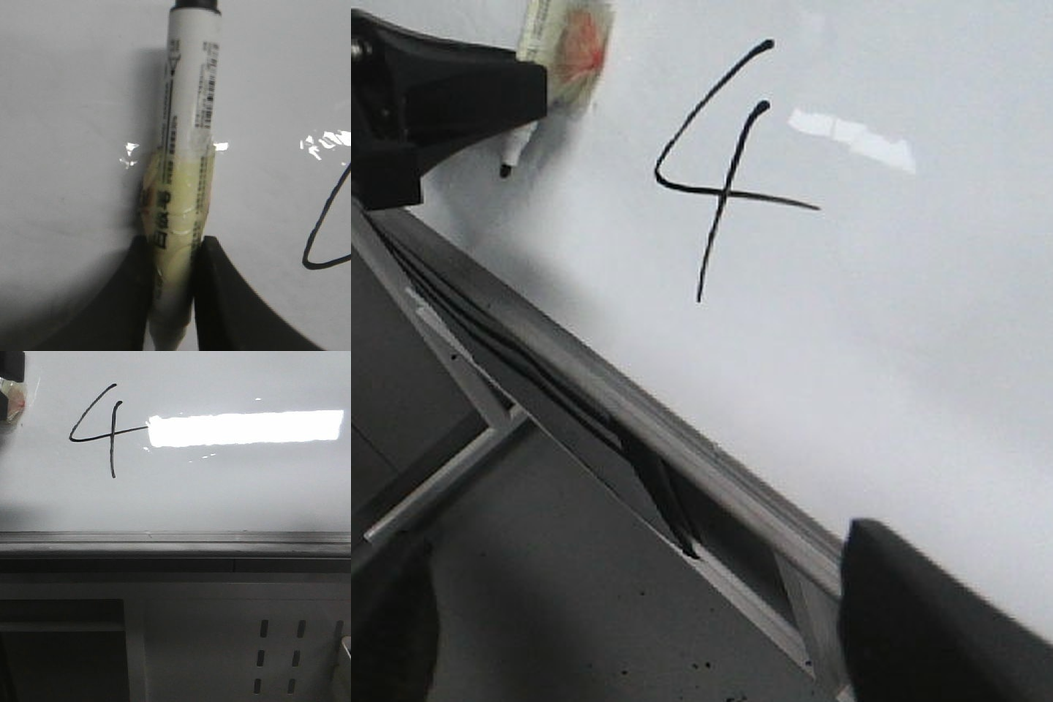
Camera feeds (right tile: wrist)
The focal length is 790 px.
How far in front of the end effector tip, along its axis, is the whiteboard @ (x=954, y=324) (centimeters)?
Something like 12.8 cm.
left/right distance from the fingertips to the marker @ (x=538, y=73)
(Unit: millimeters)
Best guess: 37 mm to the left.
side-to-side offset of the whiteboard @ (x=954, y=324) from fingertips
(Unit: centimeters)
Probably 9.6 cm to the right.
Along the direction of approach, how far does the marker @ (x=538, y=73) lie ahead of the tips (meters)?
0.246 m ahead.
